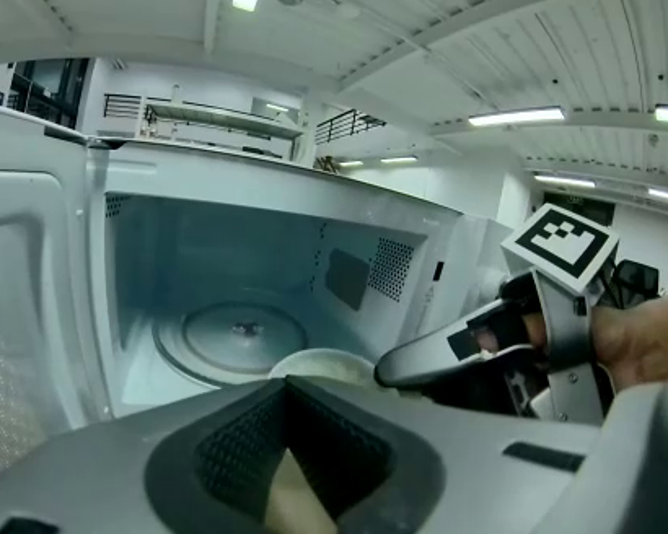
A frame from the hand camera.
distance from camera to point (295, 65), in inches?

108.8 inches.

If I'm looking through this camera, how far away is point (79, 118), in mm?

Its depth is about 3058 millimeters.

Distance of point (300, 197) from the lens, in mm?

Approximately 174 millimeters.

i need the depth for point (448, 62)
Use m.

It's 2.234 meters away.

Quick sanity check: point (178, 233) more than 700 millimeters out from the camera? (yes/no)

No.

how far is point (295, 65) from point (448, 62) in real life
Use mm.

1968 millimeters or so.

